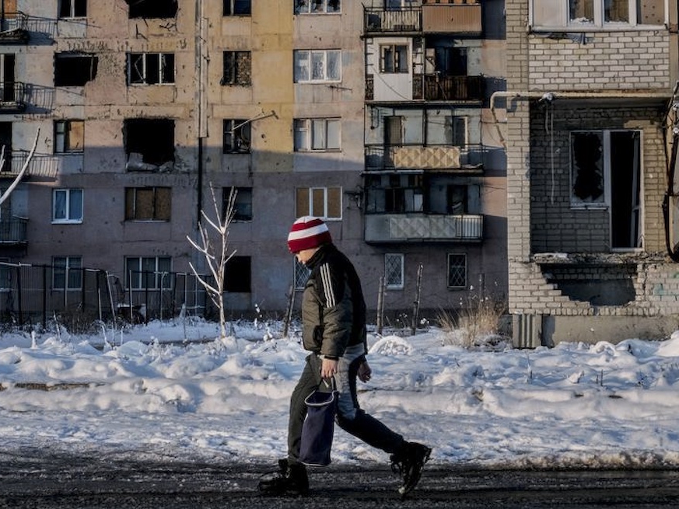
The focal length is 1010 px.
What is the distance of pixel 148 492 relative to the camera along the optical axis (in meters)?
5.84

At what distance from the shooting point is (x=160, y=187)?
131 ft

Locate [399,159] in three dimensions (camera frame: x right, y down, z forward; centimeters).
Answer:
(229, -363, 3862)

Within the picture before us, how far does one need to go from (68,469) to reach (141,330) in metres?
21.9

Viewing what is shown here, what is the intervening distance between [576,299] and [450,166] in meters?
22.5

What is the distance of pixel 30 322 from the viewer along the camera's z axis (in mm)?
26246

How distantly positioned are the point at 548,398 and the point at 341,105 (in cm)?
3096

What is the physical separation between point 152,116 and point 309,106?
6123 millimetres

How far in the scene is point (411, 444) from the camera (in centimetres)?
582

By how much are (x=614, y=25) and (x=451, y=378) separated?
26.7 ft

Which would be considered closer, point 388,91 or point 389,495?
point 389,495

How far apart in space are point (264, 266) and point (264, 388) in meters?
29.5

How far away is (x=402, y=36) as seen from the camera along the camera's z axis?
127 ft

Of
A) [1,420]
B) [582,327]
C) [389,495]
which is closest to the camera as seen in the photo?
[389,495]

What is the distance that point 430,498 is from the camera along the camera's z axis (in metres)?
5.66

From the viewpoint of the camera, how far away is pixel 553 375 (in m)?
11.1

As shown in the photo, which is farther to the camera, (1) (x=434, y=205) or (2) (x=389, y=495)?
(1) (x=434, y=205)

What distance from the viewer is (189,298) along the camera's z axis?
38.6m

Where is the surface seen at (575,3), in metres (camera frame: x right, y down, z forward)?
(3.78, -4.02, 16.10)

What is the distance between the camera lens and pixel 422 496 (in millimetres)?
5706

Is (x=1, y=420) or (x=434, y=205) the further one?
(x=434, y=205)

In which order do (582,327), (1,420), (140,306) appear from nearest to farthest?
(1,420), (582,327), (140,306)

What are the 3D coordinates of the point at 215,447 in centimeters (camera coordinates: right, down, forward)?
(-91, 143, 747)
